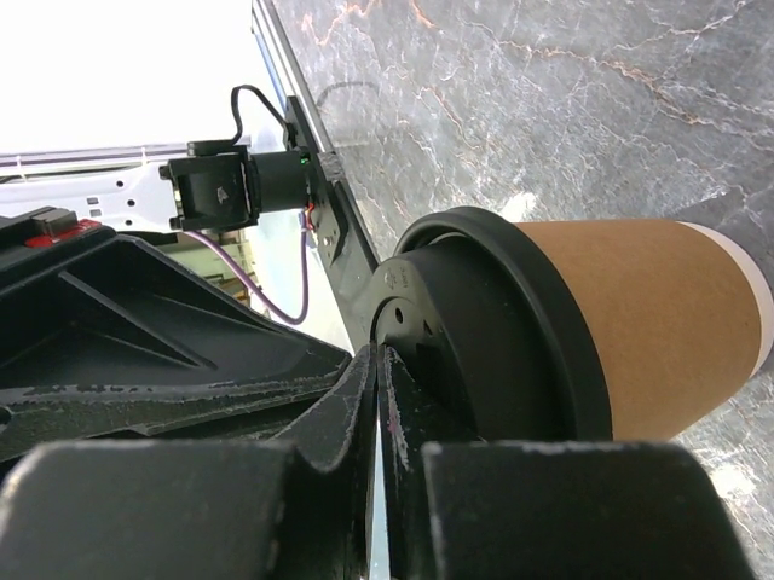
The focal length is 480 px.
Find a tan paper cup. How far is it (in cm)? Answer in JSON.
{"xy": [673, 299], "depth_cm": 11.0}
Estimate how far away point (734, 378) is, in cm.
12.7
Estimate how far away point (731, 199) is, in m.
0.142
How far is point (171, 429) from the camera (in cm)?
11.1
